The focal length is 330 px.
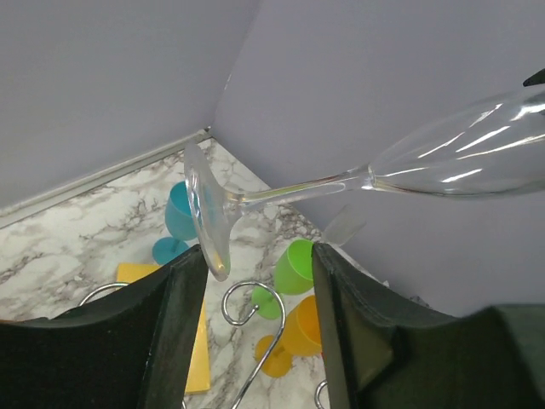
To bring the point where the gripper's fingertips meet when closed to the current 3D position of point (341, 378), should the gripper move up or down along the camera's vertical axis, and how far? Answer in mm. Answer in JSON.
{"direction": "down", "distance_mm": 30}

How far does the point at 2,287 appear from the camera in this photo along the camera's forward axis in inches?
19.23

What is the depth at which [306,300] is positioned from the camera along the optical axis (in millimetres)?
519

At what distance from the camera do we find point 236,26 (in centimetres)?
74.8

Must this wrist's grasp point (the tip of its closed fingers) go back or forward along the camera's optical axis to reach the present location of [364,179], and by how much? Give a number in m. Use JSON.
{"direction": "forward", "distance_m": 0.031}

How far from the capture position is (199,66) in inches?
29.31

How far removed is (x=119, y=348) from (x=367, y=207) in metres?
0.826

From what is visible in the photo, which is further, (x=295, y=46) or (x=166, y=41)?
(x=295, y=46)

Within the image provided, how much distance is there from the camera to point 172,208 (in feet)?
1.708

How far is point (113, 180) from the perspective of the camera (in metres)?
0.703

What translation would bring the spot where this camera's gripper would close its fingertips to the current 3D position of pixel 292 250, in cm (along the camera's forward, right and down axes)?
(44.9, 3.7, 5.5)

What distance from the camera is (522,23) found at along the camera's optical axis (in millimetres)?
551

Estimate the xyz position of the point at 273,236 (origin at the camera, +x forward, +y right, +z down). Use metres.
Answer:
(0.807, -0.005, 0.066)

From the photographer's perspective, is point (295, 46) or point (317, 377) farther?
point (295, 46)

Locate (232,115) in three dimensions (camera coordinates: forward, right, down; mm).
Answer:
(933, -120, -261)

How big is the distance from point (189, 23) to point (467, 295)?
2.861 ft

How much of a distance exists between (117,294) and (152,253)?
1.902ft

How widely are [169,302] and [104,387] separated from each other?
0.034 m

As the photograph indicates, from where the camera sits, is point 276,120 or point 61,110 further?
point 276,120

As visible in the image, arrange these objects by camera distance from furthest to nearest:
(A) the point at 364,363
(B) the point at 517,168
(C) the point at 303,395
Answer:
(C) the point at 303,395
(B) the point at 517,168
(A) the point at 364,363

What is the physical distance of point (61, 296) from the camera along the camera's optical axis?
0.515m

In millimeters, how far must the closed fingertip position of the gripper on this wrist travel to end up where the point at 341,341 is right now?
63

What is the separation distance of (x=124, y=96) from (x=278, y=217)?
17.30 inches

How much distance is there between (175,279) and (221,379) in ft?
1.685

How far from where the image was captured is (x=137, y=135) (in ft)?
2.402

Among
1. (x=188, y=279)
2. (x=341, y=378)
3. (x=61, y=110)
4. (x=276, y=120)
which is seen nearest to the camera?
(x=341, y=378)

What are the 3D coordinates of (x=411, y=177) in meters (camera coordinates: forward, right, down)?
(0.173, 0.071, -0.016)
